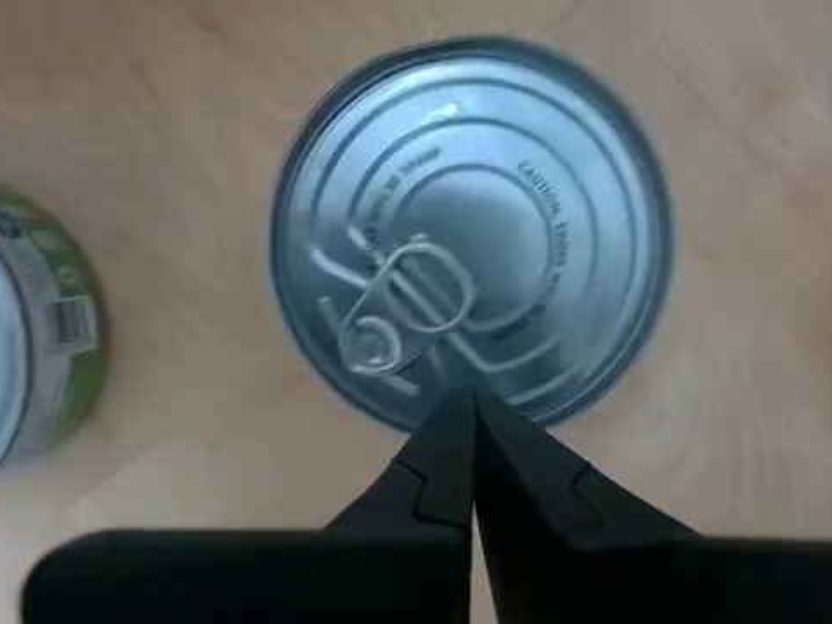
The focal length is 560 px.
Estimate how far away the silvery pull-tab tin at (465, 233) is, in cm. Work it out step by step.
Actual size ≈ 10.4 cm
Endpoints: (271, 243), (671, 223)
Apparent size = sqrt((671 - 271)^2 + (243 - 223)^2) = 400 px
Distance = focal length * actual size / apparent size = 560 * 10.4 / 400 = 14.6 cm
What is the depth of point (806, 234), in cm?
14.5
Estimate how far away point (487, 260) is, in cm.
14.3
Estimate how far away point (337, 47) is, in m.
0.144
